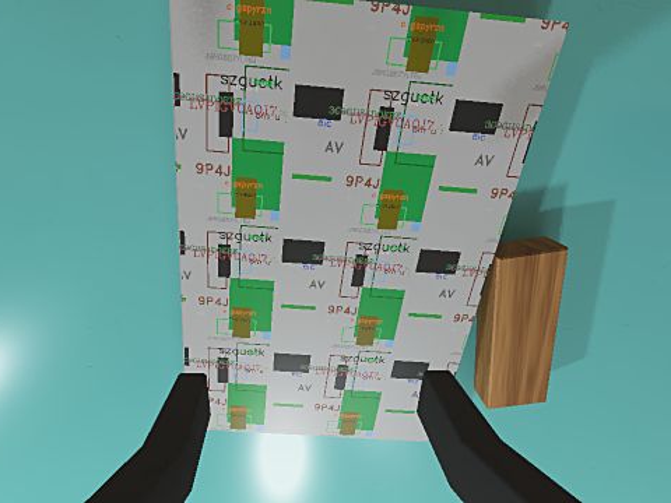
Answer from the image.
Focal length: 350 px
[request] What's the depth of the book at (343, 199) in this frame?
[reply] Roughly 0.175 metres.
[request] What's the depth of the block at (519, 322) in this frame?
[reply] Roughly 0.215 metres.
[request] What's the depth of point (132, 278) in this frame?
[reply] Roughly 0.195 metres.
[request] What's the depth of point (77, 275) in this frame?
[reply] Roughly 0.190 metres.
